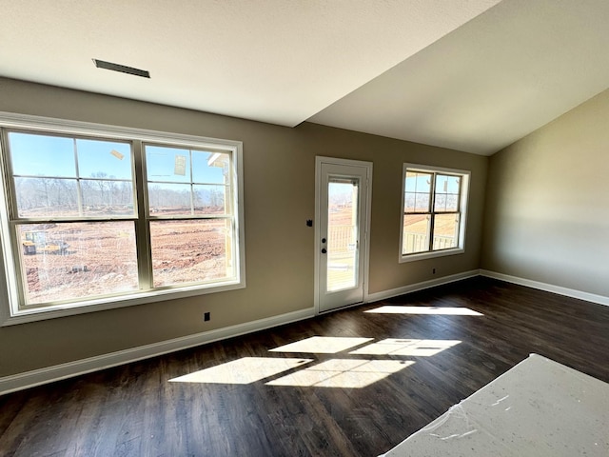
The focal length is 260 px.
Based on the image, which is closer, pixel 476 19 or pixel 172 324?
pixel 476 19

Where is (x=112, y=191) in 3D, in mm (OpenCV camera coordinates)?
(-1782, -340, 2373)

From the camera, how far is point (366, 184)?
375 centimetres

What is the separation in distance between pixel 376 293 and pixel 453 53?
3.18m

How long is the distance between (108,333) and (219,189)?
1722mm

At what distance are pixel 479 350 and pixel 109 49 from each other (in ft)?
13.1

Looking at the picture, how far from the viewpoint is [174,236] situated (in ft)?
8.77

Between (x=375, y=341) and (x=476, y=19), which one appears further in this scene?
(x=375, y=341)

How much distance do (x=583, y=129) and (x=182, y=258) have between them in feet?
20.1

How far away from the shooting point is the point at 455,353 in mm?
2652

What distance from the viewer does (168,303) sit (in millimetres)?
2617

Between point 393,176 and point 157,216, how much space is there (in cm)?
329

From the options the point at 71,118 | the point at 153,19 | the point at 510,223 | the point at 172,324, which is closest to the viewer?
the point at 153,19

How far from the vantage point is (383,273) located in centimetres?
411

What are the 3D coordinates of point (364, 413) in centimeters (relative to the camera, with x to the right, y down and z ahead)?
(45, 137, 189)

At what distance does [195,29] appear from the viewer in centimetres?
137

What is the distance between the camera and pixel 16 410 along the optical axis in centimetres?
189

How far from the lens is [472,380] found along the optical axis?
2240 millimetres

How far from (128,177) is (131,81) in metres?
0.87

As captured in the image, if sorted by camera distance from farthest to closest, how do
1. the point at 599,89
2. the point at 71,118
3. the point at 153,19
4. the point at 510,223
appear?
1. the point at 510,223
2. the point at 599,89
3. the point at 71,118
4. the point at 153,19

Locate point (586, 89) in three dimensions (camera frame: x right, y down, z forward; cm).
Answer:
(402, -199, 364)

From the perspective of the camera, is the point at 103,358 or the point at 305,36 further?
the point at 103,358

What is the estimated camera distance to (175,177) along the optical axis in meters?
2.62
